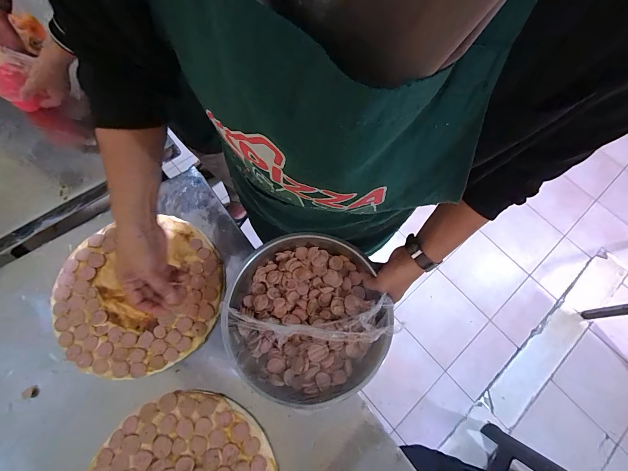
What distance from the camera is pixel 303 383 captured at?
44.9cm

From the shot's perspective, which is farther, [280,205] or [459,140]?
[280,205]

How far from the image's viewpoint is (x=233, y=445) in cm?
44.2

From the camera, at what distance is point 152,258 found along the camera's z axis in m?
0.404

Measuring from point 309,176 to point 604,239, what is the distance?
196.1 cm

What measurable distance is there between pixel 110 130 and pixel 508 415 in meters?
1.540

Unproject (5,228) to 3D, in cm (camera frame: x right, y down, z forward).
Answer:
(-60.8, -1.4, 58.8)

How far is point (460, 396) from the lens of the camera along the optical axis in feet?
3.812

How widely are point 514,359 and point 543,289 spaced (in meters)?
0.378

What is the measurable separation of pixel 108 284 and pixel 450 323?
4.226ft

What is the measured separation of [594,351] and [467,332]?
2.131 feet

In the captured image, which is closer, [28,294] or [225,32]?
[225,32]

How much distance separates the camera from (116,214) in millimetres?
373

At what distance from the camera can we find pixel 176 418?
456 millimetres

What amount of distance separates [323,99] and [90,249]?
571 millimetres

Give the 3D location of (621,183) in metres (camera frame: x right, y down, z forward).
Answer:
(1.846, -0.309, 1.722)

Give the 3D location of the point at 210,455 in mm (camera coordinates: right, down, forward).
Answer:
(-157, 332, 438)

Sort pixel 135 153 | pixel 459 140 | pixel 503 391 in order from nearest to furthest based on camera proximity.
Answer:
pixel 459 140
pixel 135 153
pixel 503 391

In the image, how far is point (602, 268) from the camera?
140.6cm

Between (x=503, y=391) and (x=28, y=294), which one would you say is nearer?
(x=28, y=294)

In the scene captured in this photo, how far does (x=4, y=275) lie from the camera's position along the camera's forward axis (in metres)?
0.535

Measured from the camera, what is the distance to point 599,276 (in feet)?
4.558

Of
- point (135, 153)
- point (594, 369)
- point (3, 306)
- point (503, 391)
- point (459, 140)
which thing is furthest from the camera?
point (594, 369)
